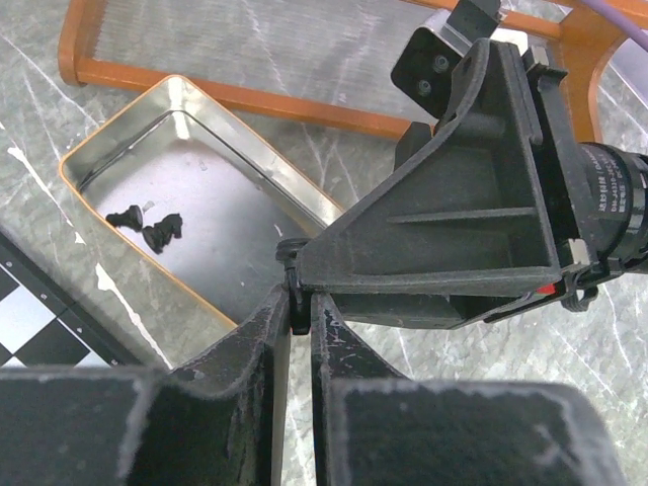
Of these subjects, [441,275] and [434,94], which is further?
[434,94]

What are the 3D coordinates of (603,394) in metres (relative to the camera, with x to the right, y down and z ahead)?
(0.255, 0.138, 0.396)

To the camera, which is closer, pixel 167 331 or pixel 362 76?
pixel 167 331

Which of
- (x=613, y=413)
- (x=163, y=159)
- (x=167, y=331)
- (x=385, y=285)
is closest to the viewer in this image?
(x=385, y=285)

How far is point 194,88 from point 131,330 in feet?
0.603

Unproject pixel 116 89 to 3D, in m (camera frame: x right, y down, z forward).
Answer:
(-0.173, -0.128, 0.362)

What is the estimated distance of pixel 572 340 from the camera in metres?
0.404

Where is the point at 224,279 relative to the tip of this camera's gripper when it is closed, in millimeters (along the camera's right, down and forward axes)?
(-70, 10, 188)

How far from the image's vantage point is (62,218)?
321 mm

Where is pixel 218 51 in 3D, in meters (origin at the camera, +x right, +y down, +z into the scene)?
(-0.096, -0.175, 0.397)

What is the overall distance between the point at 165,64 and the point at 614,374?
49.5 centimetres

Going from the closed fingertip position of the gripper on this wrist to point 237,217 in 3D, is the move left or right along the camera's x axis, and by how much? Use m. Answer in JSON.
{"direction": "left", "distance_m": 0.063}

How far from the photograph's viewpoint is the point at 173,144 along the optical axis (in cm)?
35.7

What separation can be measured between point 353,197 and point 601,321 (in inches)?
10.58

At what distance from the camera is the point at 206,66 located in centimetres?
38.9

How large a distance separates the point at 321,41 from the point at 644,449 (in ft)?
1.586

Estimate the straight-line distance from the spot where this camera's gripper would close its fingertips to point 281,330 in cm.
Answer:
3.9

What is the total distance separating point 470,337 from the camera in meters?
0.378

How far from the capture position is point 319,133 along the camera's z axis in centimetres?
40.1

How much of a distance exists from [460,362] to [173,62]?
14.13 inches

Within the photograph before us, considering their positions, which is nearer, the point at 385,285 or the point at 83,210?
the point at 385,285

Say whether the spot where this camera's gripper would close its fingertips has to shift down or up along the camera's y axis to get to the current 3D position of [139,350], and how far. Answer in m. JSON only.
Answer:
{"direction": "down", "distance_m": 0.058}

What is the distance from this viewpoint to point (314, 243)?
138 millimetres

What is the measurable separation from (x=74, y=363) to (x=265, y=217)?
0.562 ft

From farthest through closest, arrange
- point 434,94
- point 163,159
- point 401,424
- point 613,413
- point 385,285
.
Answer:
point 613,413, point 163,159, point 434,94, point 385,285, point 401,424

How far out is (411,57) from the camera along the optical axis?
228 mm

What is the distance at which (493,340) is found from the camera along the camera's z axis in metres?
0.383
